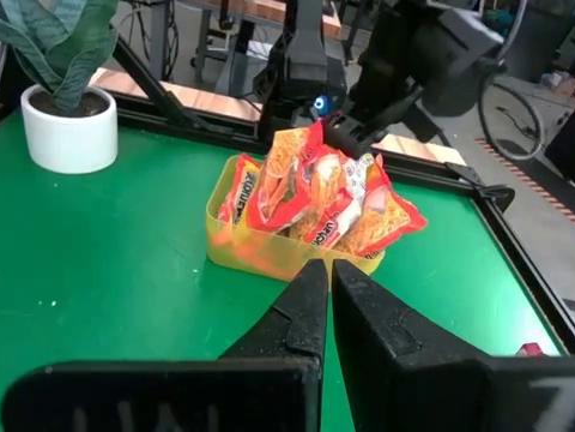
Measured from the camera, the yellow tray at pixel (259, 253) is 0.395 meters away.
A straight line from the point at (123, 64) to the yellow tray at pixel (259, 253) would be 0.323 meters long.
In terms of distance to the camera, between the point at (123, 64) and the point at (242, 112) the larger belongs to the point at (242, 112).
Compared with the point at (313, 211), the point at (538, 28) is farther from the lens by 3.777 meters.
